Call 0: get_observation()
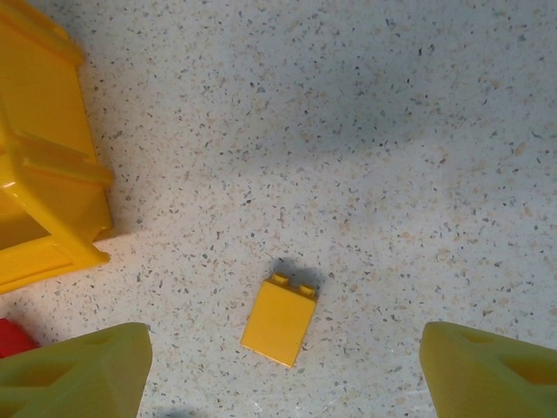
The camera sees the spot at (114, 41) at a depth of twenty-three centimetres.
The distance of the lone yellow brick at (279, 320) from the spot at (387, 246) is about seven centimetres.
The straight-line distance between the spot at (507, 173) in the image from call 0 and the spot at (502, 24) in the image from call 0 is eight centimetres.
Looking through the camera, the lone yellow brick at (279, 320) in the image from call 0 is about eighteen centimetres away.
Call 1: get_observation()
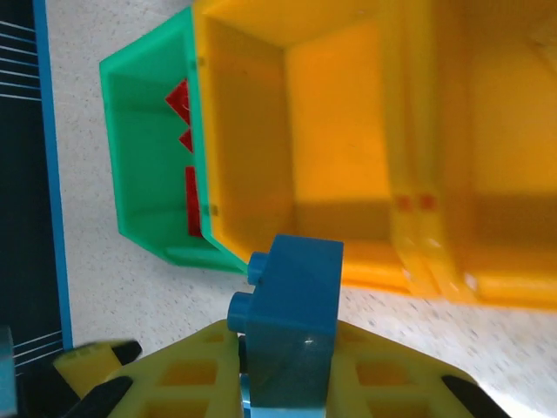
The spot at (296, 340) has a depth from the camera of seven centimetres.
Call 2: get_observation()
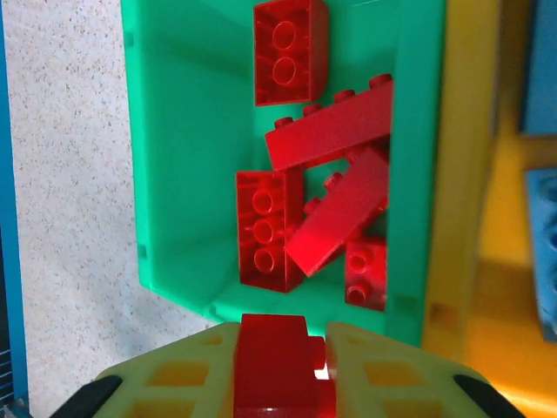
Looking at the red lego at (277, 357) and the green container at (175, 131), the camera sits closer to the red lego.
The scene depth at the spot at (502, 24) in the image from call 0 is eighteen centimetres.
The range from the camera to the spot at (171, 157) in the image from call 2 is fifteen centimetres.
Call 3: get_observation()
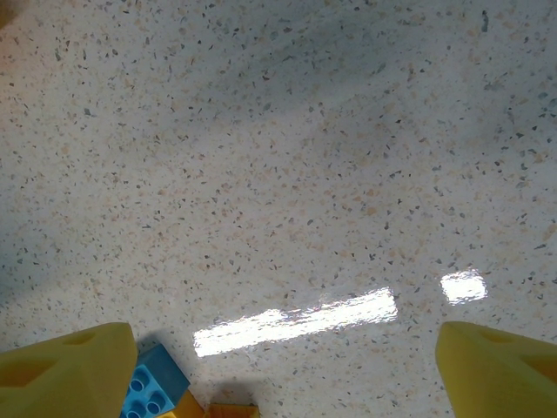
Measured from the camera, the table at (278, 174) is seventeen centimetres away.
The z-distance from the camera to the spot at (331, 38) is fifteen centimetres.
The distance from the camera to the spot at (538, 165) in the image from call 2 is twelve centimetres.
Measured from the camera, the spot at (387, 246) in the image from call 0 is nineteen centimetres away.
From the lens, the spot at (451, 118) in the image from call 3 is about fifteen centimetres away.
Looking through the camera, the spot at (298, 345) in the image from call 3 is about nineteen centimetres away.
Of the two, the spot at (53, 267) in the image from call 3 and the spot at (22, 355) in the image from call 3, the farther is the spot at (53, 267) in the image from call 3.
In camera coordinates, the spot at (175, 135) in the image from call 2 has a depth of fifteen centimetres.
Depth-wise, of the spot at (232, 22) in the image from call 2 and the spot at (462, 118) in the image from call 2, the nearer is the spot at (462, 118) in the image from call 2.
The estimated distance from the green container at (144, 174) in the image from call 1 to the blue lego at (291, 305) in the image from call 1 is twenty-six centimetres.
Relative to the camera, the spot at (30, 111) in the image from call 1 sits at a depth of fifty-eight centimetres.
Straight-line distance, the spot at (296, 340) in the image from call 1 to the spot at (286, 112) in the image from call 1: twenty centimetres.
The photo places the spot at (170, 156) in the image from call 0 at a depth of twenty-two centimetres.
